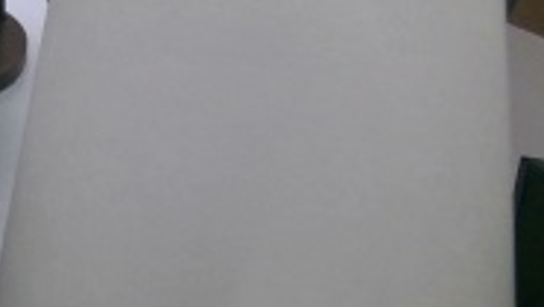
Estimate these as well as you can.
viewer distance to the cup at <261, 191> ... 62 mm.
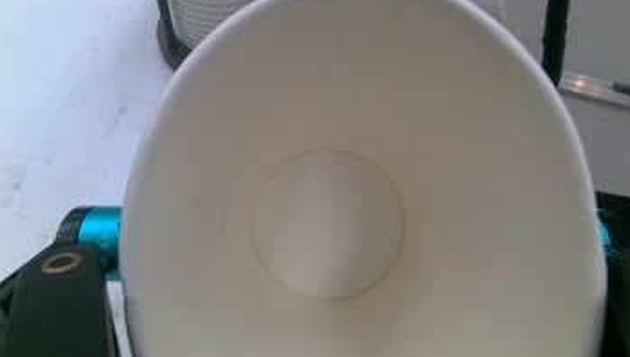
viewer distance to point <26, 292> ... 58 mm.
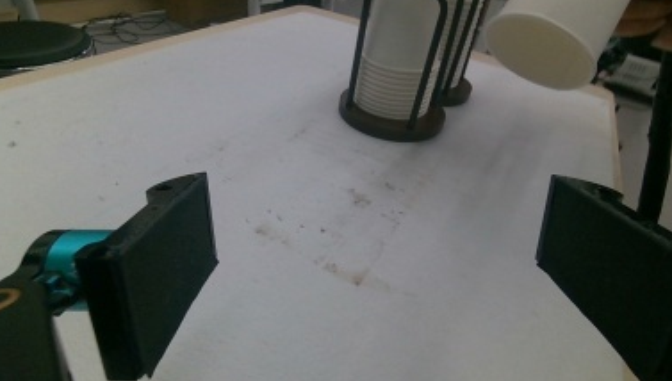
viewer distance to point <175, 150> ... 305 mm.
